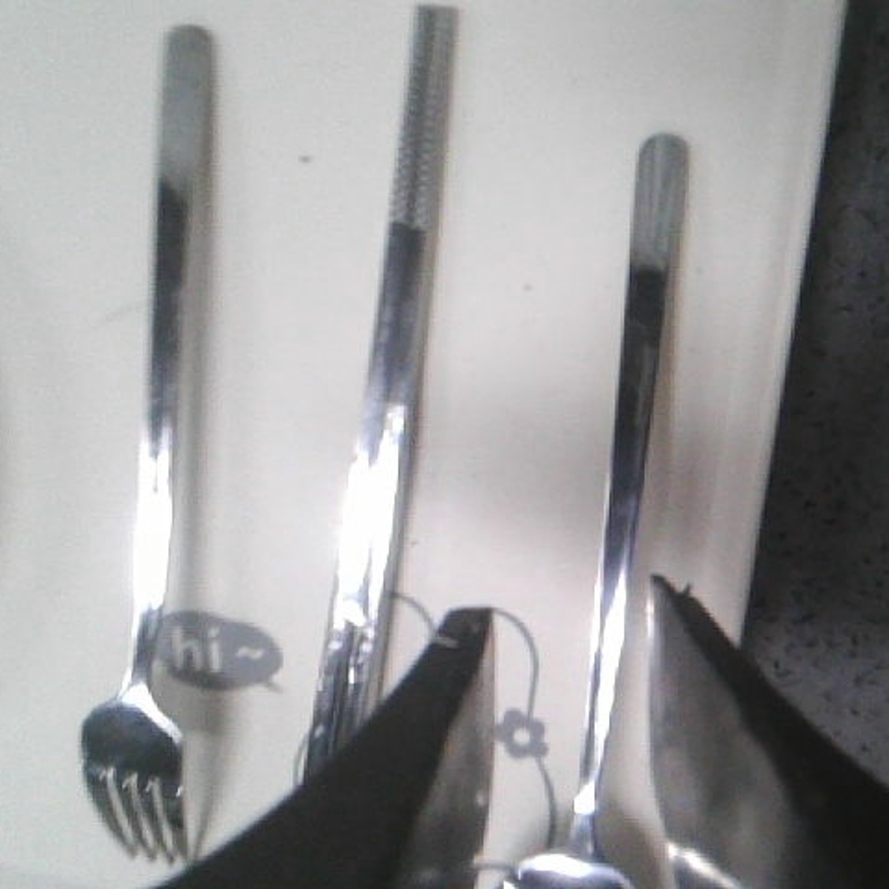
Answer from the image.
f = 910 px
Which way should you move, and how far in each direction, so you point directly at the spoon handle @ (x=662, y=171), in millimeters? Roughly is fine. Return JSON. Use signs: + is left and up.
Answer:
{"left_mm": -16, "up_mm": 55}
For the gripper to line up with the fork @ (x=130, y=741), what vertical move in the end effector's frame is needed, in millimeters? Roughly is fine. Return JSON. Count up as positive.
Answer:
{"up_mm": -66}
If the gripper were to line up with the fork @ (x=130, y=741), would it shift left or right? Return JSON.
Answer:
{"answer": "left"}
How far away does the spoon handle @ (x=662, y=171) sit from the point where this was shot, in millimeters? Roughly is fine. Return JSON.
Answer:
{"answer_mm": 175}
